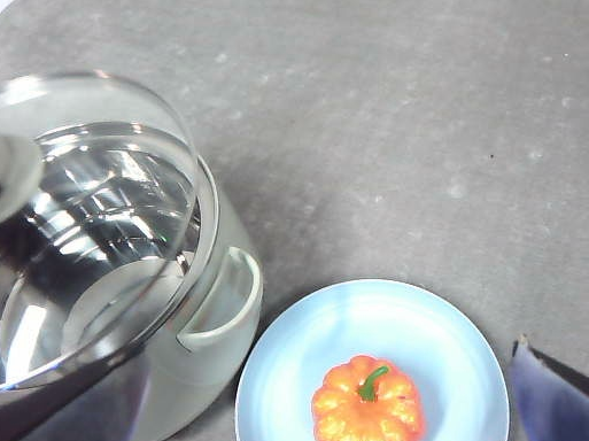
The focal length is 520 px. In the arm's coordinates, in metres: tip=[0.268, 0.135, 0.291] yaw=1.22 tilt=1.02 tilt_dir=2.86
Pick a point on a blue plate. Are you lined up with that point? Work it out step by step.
Blue plate: at (397, 322)
Spot straight below the gripper: below the image
Gap right in the image ≈ 0.029 m
Gap up in the image ≈ 0.156 m
Image right, in the arm's axes = (cos(yaw), sin(yaw)) = (cos(1.22), sin(1.22)) = (0.344, 0.939)
Image up, in the arm's axes = (-sin(yaw), cos(yaw)) = (-0.939, 0.344)
Move = gap right × image right + gap up × image up = 0.029 × (0.344, 0.939) + 0.156 × (-0.939, 0.344) = (-0.137, 0.081) m
Target = tip + move = (0.268, 0.135) + (-0.137, 0.081) = (0.131, 0.216) m
Distance to move = √((-0.137)² + 0.081²) = 0.159 m
Lined up (within 0.02 m)? 0.159 ≥ 0.02, so no
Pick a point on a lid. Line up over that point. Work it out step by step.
Lid: at (63, 284)
Spot straight below the gripper: below the image
Gap right in the image ≈ -0.258 m
Gap up in the image ≈ 0.193 m
Image right, in the arm's axes = (cos(yaw), sin(yaw)) = (cos(1.22), sin(1.22)) = (0.344, 0.939)
Image up, in the arm's axes = (-sin(yaw), cos(yaw)) = (-0.939, 0.344)
Move = gap right × image right + gap up × image up = -0.258 × (0.344, 0.939) + 0.193 × (-0.939, 0.344) = (-0.270, -0.176) m
Target = tip + move = (0.268, 0.135) + (-0.270, -0.176) = (-0.002, -0.041) m
Distance to move = √((-0.270)² + (-0.176)²) = 0.322 m
Lined up already (within 0.02 m)? 0.322 ≥ 0.02, so no
